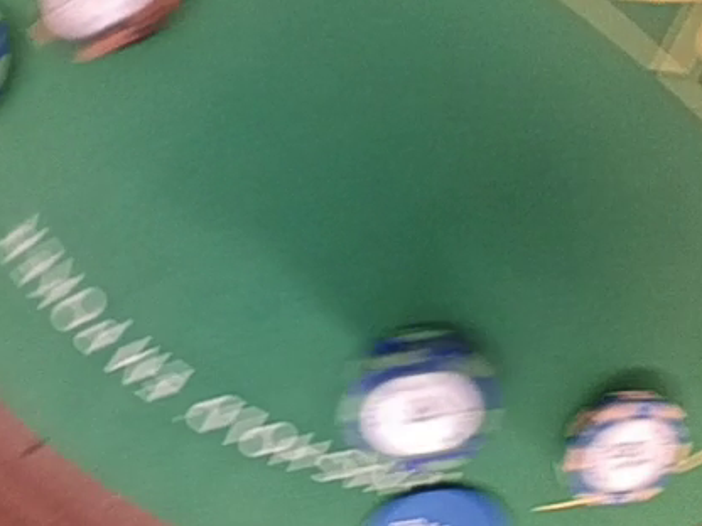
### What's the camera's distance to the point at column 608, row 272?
16.6 cm

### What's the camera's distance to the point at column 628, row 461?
16.4 cm

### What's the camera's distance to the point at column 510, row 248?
16.3 cm

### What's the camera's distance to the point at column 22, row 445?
17.2 cm

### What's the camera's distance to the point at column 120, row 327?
16.4 cm

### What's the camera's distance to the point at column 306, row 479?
17.5 cm

